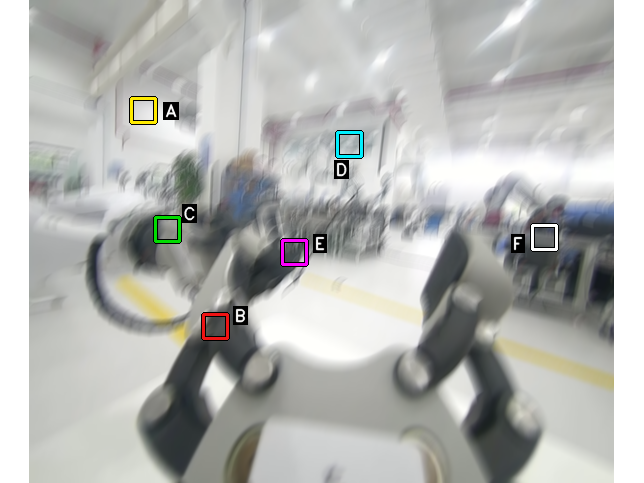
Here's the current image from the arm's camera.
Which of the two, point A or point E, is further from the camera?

Point A

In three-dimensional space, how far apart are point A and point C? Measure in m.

9.09 m

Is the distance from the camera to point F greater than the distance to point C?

Yes

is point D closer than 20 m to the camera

Yes

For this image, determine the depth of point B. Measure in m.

0.07 m

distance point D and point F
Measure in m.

6.24 m

